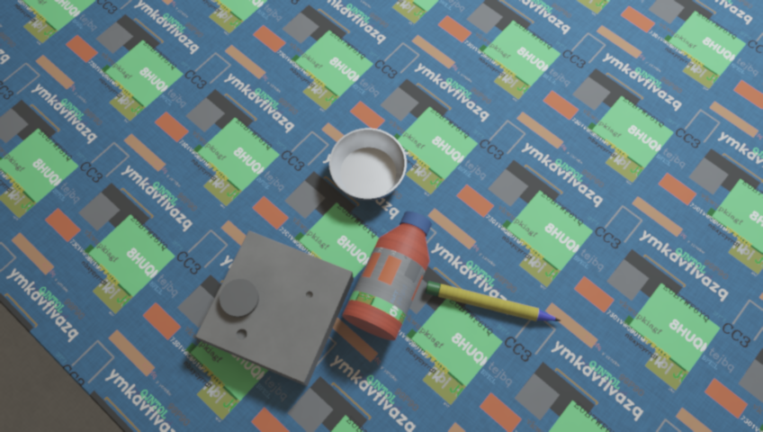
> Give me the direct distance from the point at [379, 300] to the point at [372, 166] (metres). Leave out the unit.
0.17
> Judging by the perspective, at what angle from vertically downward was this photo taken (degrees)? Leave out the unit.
20
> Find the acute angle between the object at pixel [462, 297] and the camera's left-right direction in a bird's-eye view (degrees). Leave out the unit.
15
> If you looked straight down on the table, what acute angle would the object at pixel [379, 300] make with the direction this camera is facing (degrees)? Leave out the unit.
24
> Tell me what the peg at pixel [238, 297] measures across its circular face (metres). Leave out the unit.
0.04
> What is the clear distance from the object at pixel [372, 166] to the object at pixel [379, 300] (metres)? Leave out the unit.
0.03
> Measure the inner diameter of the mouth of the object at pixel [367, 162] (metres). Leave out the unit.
0.08
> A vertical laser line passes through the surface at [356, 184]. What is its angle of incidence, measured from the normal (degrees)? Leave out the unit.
0
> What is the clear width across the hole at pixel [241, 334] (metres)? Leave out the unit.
0.01
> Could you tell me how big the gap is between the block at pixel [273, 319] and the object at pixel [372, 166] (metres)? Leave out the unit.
0.07
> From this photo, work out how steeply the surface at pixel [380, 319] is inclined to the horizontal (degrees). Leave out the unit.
19
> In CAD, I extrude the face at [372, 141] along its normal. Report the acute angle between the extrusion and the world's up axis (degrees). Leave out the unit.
63
